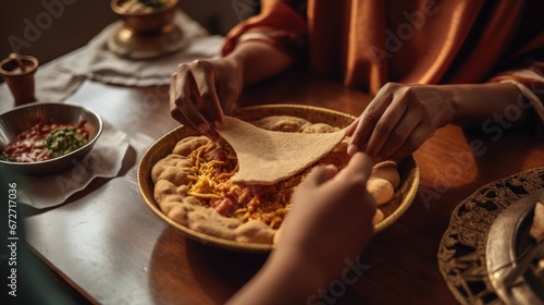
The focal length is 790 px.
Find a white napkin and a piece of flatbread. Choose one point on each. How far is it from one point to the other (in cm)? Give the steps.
White napkin: pixel (123, 66), depth ≈ 130.2 cm
Piece of flatbread: pixel (274, 150), depth ≈ 94.6 cm
Difference in the image plane ≈ 28.5 cm
Depth difference = 130.2 - 94.6 = 35.6 cm
Total distance = √(difference in the image plane² + depth difference²) = √(28.5² + 35.6²) = 45.6 cm
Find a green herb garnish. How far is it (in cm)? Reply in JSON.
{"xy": [64, 141], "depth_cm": 105.9}
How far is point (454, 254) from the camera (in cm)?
83.5
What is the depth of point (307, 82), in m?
1.210
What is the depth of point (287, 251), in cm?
75.2
